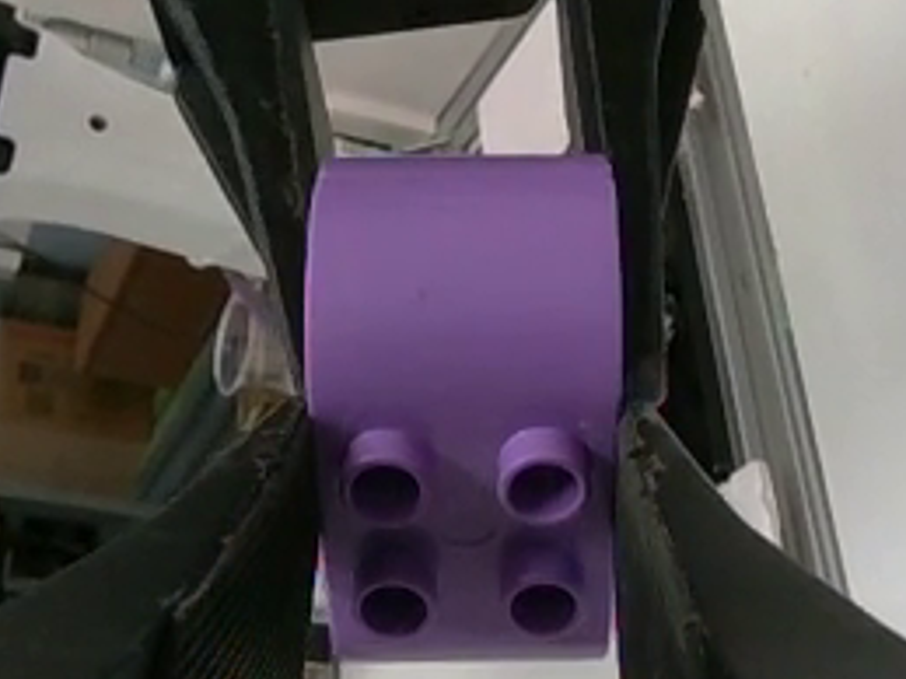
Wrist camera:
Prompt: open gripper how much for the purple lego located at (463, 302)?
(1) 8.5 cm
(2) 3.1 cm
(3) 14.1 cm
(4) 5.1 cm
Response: (2)

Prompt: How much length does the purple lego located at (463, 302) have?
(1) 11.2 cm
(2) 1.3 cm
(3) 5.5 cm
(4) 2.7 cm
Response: (3)

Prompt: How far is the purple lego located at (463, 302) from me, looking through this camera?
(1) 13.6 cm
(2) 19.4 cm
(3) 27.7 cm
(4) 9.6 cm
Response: (1)

